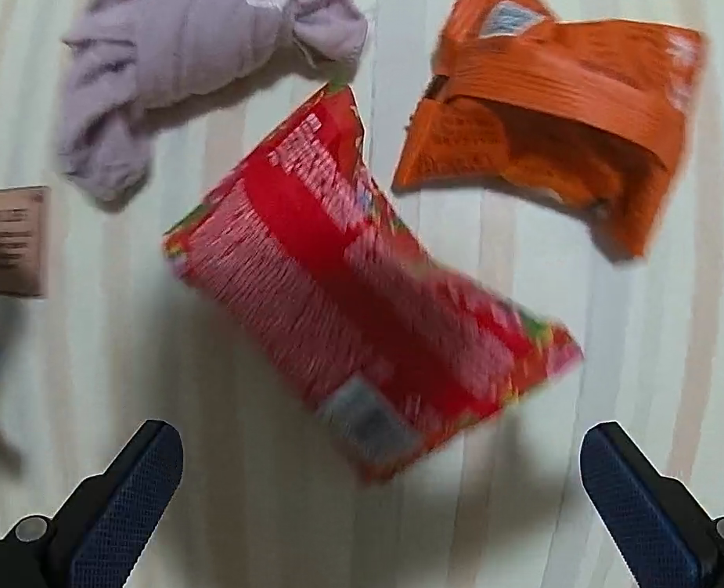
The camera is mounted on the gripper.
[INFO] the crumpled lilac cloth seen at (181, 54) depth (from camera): 4.7 inches
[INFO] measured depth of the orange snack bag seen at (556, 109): 4.3 inches
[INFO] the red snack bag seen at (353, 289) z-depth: 5.1 inches
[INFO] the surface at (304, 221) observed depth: 5.1 inches
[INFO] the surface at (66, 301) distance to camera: 6.6 inches
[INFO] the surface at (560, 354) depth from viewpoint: 5.3 inches
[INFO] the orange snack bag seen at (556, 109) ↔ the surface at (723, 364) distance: 4.6 inches
